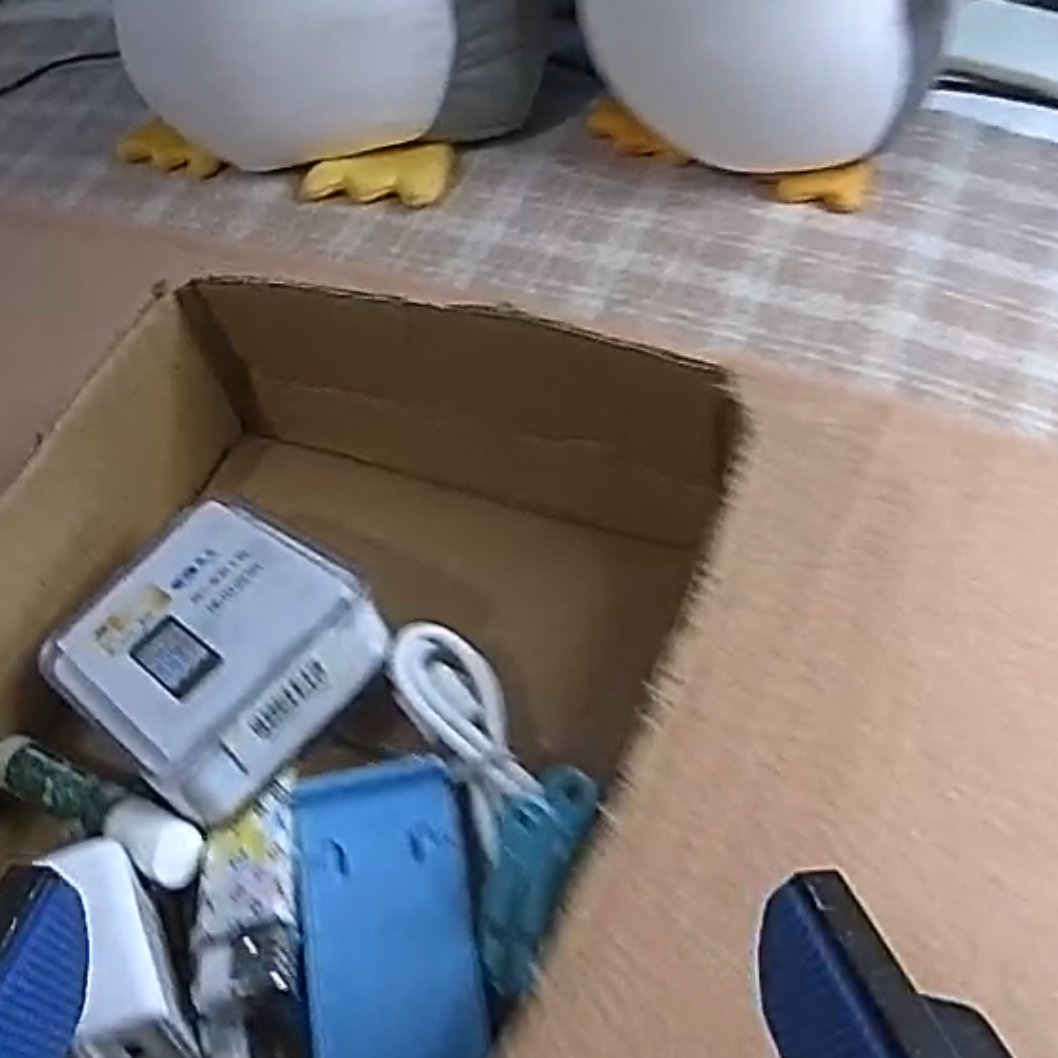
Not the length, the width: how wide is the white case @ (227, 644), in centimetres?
6.4
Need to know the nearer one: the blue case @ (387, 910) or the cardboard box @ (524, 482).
blue case
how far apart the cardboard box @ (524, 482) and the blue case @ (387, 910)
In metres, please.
0.123
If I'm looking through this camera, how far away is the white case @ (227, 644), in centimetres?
26.8
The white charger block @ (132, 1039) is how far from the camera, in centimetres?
22.8
